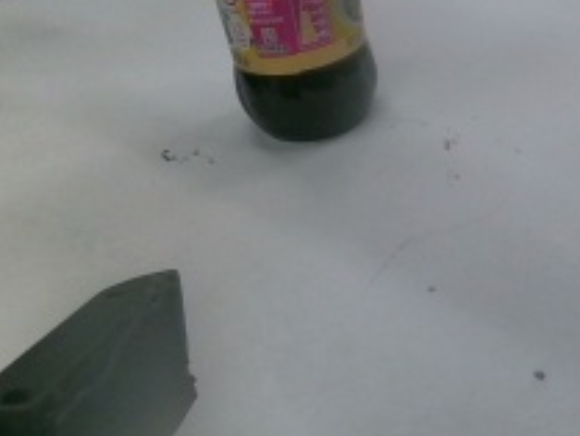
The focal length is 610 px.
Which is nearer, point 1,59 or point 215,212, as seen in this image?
point 215,212

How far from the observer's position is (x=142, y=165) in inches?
11.56

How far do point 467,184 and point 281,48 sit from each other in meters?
0.092

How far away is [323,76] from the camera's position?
0.258 meters

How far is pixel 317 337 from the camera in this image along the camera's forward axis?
18.7 centimetres

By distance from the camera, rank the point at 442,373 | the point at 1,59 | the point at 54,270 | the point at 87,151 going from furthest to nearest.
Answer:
1. the point at 1,59
2. the point at 87,151
3. the point at 54,270
4. the point at 442,373

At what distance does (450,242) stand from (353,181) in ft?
0.184

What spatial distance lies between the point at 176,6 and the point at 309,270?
32.0 centimetres

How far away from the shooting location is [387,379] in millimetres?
168

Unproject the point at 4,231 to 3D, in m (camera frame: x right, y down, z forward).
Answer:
(-0.117, 0.007, 0.273)

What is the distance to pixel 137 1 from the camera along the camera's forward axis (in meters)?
0.492

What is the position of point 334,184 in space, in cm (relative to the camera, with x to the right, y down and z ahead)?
(1.9, -1.3, 25.0)

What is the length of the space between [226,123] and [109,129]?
0.210ft

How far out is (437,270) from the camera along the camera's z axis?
7.77 inches

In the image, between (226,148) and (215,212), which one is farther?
(226,148)

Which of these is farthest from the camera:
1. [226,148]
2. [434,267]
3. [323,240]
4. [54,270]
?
[226,148]

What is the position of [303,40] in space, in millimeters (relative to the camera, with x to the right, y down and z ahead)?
(7, -71, 248)

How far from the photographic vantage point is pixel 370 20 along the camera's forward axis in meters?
0.379

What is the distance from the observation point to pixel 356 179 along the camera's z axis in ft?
0.820

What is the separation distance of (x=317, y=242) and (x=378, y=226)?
0.077 ft

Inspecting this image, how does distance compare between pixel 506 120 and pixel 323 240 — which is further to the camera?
pixel 506 120

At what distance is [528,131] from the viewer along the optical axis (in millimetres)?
250

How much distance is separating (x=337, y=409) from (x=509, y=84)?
0.192 meters
